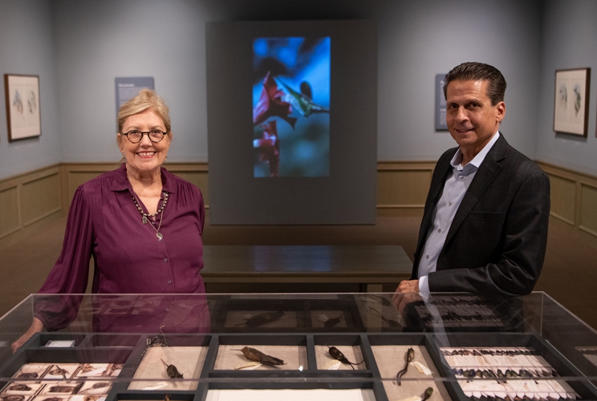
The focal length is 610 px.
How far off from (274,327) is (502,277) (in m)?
0.91

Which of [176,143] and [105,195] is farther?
[176,143]

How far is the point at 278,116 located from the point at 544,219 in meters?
7.79

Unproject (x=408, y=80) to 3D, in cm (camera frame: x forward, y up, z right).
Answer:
(1018, 199, 183)

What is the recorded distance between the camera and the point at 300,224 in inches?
397

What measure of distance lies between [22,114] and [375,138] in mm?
5353

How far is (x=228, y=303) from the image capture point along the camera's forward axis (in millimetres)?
2096

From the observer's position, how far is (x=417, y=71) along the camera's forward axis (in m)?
10.2

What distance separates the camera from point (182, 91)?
10.2 metres

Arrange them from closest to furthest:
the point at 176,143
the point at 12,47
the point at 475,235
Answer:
the point at 475,235, the point at 12,47, the point at 176,143

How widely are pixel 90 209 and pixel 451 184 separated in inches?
59.7

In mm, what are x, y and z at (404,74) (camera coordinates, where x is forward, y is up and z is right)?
(10174, 2097, 1751)

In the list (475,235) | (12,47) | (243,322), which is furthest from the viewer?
(12,47)

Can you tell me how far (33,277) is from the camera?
22.7 ft

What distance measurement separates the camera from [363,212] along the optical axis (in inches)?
395

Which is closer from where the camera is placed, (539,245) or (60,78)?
(539,245)

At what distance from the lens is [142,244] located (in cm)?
241

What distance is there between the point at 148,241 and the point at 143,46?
8405mm

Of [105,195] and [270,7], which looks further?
[270,7]

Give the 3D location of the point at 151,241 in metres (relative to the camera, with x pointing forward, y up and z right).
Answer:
(2.43, -0.16, -0.58)

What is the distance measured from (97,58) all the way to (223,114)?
2.37 metres

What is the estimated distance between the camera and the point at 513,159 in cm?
240

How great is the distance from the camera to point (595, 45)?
820cm
